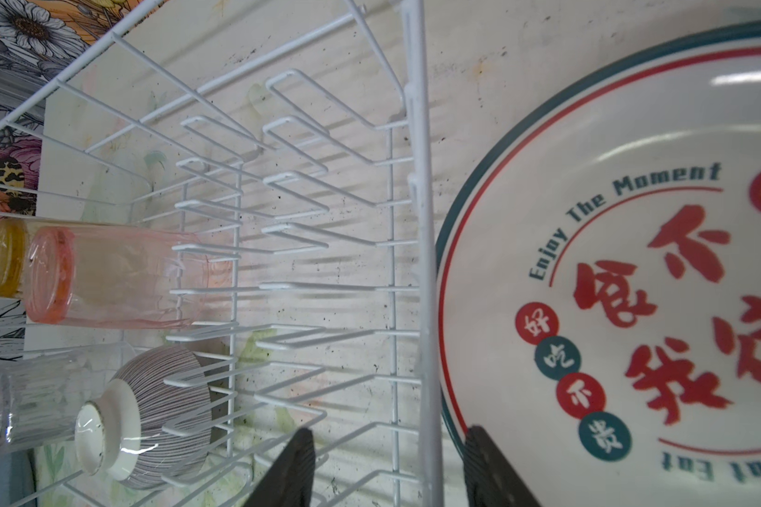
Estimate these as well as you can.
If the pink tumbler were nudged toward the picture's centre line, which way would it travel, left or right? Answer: Right.
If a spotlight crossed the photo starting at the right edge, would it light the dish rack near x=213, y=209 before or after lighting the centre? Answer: After.
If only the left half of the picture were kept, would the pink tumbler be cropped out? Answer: No.
